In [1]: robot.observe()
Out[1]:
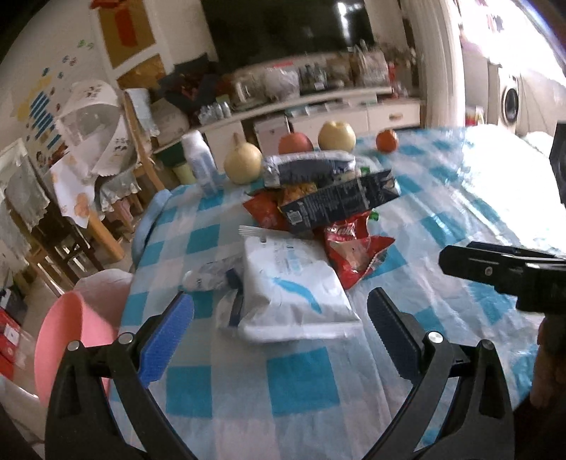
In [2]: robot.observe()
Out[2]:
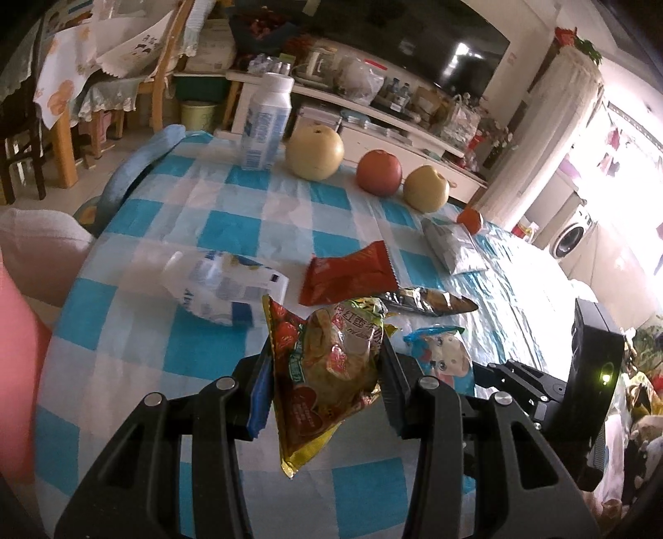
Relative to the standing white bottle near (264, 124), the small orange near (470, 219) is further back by 0.140 m.
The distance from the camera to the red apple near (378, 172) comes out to 0.354 m.
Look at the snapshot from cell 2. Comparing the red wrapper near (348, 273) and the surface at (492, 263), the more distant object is the surface at (492, 263).
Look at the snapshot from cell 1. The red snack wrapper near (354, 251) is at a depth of 0.202 m.
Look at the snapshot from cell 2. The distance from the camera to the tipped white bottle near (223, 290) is 0.160 m.
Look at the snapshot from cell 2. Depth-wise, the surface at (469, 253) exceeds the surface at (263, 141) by 0.050 m.
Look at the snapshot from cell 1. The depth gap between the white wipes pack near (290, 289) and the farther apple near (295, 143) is 0.236 m.
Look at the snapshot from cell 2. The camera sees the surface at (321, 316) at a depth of 0.114 m.
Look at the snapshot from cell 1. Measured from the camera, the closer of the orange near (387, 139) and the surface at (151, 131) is the orange near (387, 139).
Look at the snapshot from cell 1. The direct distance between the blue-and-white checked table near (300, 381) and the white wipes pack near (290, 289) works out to 0.083 m.
